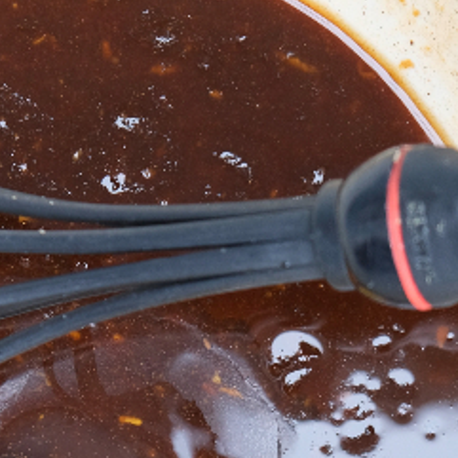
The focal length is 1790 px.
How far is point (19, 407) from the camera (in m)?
0.411
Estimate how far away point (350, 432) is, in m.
0.408
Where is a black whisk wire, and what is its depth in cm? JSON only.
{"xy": [75, 293], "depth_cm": 35.2}
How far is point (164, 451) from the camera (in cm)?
41.0
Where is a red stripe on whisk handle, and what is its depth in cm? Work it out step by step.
Pixel: (398, 236)
Edge pixels: (396, 149), (413, 308)
Size in pixels = sqrt((413 - 396)^2 + (308 - 149)^2) = 160 px
Physical size ≈ 2.9 cm
Distance = focal length * physical size / size in pixels = 1790 * 2.9 / 160 = 32.4 cm
